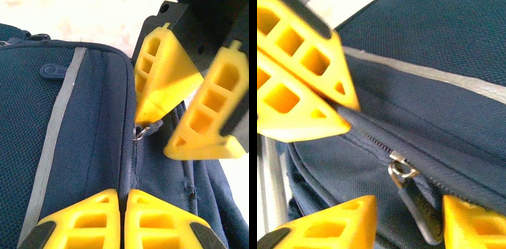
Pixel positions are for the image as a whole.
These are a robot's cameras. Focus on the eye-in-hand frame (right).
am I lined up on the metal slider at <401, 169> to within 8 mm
No.
